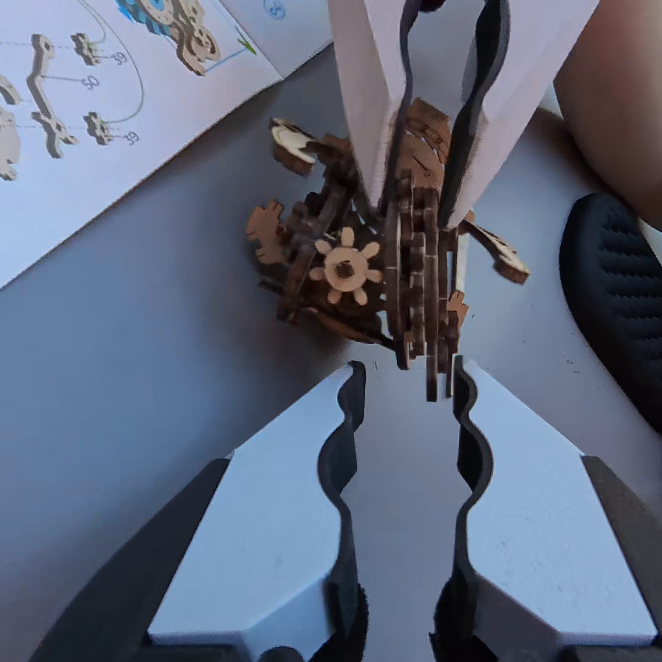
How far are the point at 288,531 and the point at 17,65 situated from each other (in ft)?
0.46

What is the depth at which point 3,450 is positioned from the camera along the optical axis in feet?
0.38

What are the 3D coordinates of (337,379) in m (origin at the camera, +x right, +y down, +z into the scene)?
(0.003, 0.014, 0.121)

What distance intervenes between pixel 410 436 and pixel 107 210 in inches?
4.76

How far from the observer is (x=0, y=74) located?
14.5cm

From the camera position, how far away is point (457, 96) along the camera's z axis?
274 mm

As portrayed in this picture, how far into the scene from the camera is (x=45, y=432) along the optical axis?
12.1 cm

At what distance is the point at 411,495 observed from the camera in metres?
0.17

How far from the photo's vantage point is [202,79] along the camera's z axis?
17.8cm

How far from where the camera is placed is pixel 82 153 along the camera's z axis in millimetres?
149

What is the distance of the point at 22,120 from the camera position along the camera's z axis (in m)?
0.14

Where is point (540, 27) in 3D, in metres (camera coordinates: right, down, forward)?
(0.049, -0.067, 0.111)

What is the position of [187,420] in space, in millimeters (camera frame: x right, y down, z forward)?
(-38, 27, 139)

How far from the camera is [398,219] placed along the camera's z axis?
0.12 metres
